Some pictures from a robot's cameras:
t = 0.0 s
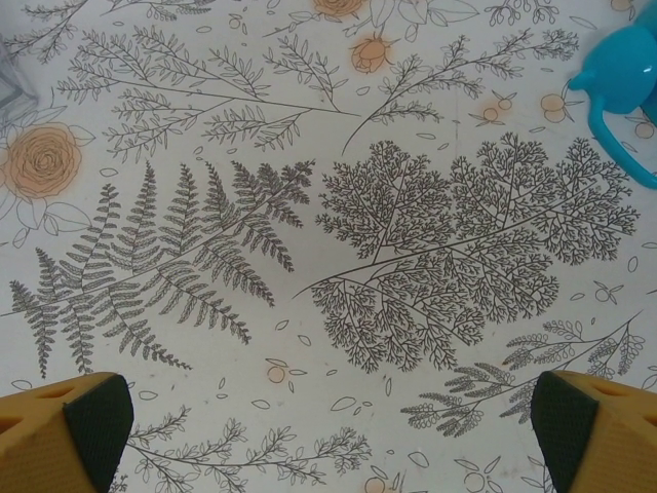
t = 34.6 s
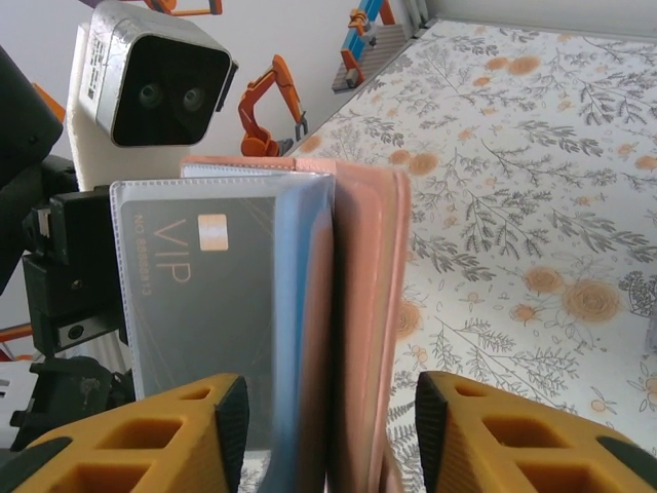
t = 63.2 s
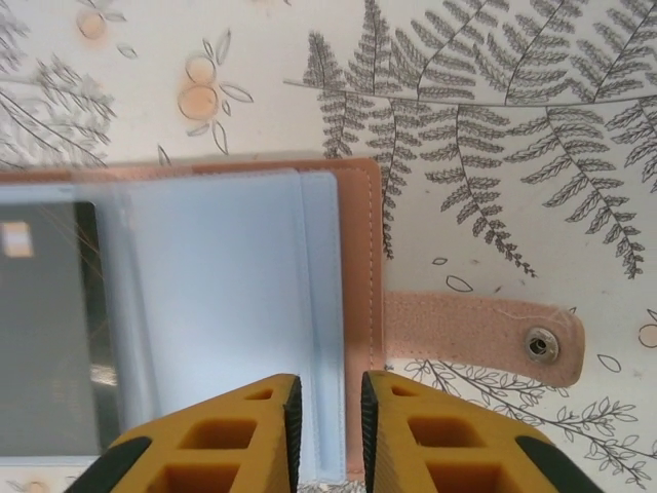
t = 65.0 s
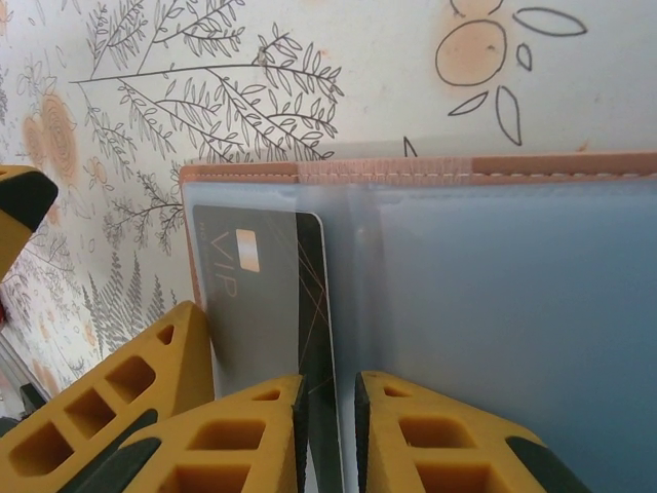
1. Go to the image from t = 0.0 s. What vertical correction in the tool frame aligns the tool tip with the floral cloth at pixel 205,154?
Up by 24 millimeters
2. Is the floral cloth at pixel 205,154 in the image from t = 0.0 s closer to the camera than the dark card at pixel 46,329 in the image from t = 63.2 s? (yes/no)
No
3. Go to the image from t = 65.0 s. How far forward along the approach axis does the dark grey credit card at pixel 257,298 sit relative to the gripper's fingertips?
28 millimeters
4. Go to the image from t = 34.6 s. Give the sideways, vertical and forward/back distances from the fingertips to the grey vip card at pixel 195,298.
Left by 41 millimeters; up by 5 millimeters; forward by 32 millimeters
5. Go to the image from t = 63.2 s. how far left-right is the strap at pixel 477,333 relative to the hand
Right by 44 millimeters
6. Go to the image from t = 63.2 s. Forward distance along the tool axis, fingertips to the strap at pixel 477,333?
29 millimeters
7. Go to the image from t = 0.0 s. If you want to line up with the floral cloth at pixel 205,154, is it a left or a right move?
Left
